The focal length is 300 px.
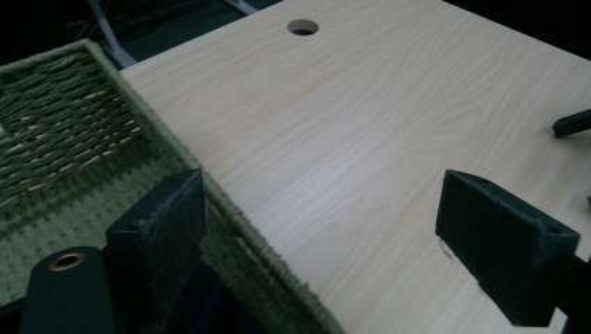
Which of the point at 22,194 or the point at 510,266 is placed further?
the point at 22,194

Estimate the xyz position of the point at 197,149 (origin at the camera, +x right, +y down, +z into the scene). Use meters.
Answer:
(-0.106, -0.019, 0.326)

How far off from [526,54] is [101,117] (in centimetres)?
56.6

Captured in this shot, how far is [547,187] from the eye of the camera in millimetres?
311

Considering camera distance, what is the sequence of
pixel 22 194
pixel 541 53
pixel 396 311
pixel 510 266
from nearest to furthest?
pixel 510 266
pixel 396 311
pixel 22 194
pixel 541 53

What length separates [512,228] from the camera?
6.9cm

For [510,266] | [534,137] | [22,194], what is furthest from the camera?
[534,137]

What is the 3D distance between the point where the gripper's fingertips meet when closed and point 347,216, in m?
0.178

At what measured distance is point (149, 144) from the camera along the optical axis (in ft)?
1.033

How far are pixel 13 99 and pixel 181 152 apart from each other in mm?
167

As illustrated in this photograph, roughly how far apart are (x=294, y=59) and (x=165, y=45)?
1461 millimetres

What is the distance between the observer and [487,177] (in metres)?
0.315

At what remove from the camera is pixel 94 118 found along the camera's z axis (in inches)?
10.81

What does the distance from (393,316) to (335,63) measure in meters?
0.322

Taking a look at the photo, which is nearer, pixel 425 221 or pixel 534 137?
pixel 425 221

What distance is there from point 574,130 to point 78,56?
49.5cm

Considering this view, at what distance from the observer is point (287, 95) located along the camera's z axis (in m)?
0.379

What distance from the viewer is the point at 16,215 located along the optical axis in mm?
264

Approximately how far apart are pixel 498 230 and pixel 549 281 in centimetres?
1.4

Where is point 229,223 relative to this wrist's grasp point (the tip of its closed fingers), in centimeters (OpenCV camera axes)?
(-4.3, 2.1, 3.7)

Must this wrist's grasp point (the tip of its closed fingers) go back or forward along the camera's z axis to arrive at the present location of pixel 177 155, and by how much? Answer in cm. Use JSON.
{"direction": "forward", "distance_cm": 6.1}

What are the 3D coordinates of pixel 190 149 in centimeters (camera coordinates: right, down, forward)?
(-11.4, -1.9, 32.6)

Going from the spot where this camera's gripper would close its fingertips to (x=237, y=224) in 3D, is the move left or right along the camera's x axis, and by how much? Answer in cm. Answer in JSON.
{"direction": "left", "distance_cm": 3.8}

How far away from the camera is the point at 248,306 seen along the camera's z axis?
0.224m

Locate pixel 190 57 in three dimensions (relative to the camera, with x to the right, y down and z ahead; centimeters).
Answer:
(-14.7, -15.3, 42.1)

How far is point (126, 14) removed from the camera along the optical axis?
1.611 metres

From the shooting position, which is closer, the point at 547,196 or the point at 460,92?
the point at 547,196
